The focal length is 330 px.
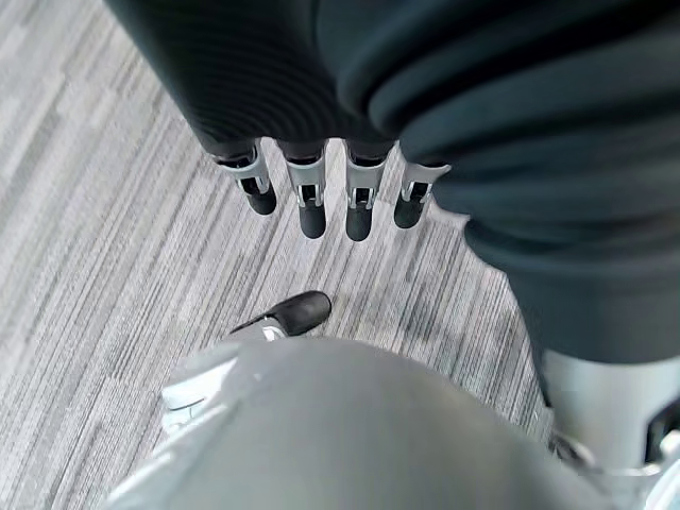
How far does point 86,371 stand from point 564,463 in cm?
62.1

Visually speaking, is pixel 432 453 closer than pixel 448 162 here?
No

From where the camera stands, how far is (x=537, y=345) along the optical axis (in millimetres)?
116

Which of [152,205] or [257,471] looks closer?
[257,471]

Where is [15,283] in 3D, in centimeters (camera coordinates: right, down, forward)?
(-51.7, 1.3, 51.1)

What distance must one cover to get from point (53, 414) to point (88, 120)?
473 mm

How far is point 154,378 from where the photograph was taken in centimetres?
51.9

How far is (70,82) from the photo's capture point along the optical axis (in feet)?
1.833

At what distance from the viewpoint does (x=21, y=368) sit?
49.7cm

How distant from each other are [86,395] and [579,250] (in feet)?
2.126

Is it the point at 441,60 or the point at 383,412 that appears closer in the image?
the point at 441,60

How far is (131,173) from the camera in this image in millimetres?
552

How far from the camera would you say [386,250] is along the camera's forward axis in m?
0.581

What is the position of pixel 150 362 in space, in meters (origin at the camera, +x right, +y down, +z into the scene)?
(-0.310, 0.139, 0.521)

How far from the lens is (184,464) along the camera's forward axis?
11.2 centimetres

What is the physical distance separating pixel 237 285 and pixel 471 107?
0.526m

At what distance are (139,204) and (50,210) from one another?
0.449 ft

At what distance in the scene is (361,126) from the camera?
110mm

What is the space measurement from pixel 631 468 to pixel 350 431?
4.20 inches

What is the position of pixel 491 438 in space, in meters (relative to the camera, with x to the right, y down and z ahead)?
(0.061, 0.070, 0.143)

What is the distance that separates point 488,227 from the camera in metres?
0.092

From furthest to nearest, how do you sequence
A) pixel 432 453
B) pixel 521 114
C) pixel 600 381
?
pixel 432 453
pixel 600 381
pixel 521 114

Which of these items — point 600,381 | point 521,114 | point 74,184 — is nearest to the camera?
point 521,114
